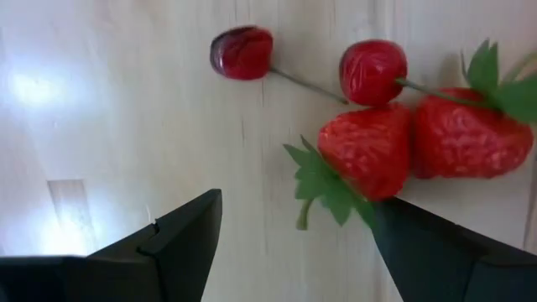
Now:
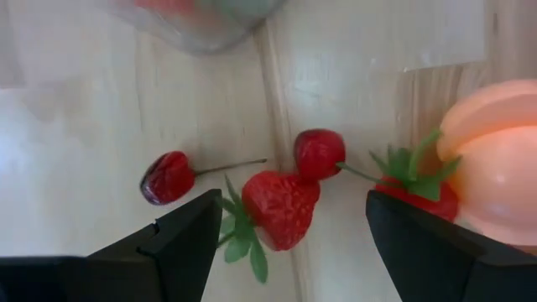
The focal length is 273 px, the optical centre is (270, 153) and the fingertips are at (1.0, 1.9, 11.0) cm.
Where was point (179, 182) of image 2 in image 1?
[255, 65]
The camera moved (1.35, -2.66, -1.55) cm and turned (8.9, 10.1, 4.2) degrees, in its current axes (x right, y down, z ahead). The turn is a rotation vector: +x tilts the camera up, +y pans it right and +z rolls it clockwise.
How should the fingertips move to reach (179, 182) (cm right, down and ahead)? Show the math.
Same point in image 1: (255, 65)
Lens distortion: small
Corrected for the turn = (255, 65) rotated by (-8.9, -10.1, -4.2) degrees = (202, 111)
Disparity in y = 111 - 182 = -71 px
Pixels from centre = 111 - 153 = -42 px
Depth = (focal length · move down - pixels from centre · move ahead) / disparity = (273 · (-2.66) - (-42) · (-1.55)) / (-71) = (-726.18 - 65.1) / (-71) = -791.28 / (-71) = 11.1 cm
Right of the camera = (x - centre x) · depth / focal length = (179 - 270) · 11.1 / 273 = -3.7 cm
Down from the camera = (y - centre y) · depth / focal length = (182 - 153) · 11.1 / 273 = 1.2 cm
From the fingertips = (right, down, depth) - fingertips = (-3.7, 1.2, 11.1) - (1.0, 1.9, 11.0) = (-4.7, -0.7, 0.1) cm
Between the fingers? maybe
